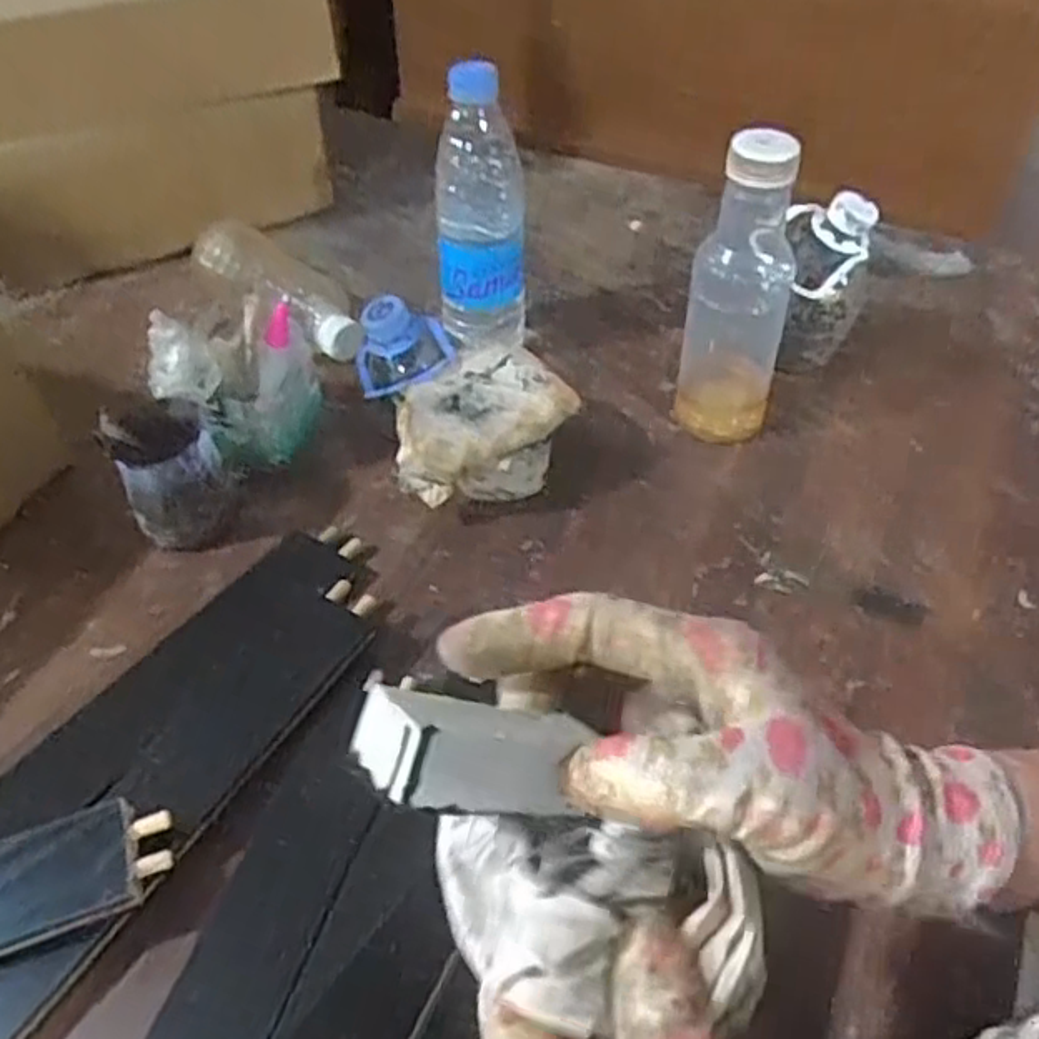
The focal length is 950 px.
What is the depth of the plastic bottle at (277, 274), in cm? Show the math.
Edges: (204, 229), (360, 343)
True size ≈ 15.7 cm
Size in pixels = √((360 - 204)² + (343 - 229)²) = 193 px
Depth = focal length · true size / size in pixels = 950 · 15.7 / 193 = 77.3 cm
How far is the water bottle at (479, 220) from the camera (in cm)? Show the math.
Edges: (479, 59), (479, 346)
True size ≈ 20.9 cm
Size in pixels = 346 - 59 = 287 px
Depth = focal length · true size / size in pixels = 950 · 20.9 / 287 = 69.2 cm
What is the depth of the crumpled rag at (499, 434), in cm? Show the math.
Edges: (396, 406), (581, 406)
True size ≈ 12.4 cm
Size in pixels = 581 - 396 = 185 px
Depth = focal length · true size / size in pixels = 950 · 12.4 / 185 = 63.7 cm
